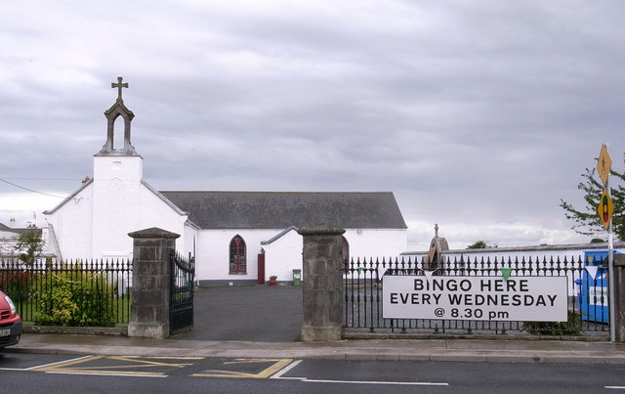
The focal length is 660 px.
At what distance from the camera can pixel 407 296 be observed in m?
14.7

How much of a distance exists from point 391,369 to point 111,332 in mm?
7332

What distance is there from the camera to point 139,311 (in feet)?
50.4

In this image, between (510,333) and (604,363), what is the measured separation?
275 cm

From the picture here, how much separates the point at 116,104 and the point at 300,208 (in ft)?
62.9

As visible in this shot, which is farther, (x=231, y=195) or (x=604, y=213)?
(x=231, y=195)

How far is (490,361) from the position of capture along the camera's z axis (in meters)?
12.3

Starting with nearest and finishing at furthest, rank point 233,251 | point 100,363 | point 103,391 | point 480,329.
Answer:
point 103,391 < point 100,363 < point 480,329 < point 233,251

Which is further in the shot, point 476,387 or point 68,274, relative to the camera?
point 68,274

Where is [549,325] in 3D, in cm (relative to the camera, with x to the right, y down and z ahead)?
(519, 281, 1449)

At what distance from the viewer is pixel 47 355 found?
44.0ft

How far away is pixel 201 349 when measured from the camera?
13.8m

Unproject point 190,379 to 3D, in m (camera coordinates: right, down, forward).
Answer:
(-1.92, 2.89, 10.45)

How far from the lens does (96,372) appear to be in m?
11.1

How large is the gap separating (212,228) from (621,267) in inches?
1448

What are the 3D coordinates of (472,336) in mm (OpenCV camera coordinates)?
(3444, 3012, 14250)

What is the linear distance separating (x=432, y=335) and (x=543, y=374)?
3.65 m

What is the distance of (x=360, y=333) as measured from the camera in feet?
48.0

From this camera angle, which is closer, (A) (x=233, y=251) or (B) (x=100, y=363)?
(B) (x=100, y=363)

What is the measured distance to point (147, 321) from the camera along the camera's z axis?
1533 cm

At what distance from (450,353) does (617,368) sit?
2.90m

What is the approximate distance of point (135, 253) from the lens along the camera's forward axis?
15664 mm

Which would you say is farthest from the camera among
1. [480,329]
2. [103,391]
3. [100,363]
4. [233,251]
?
[233,251]
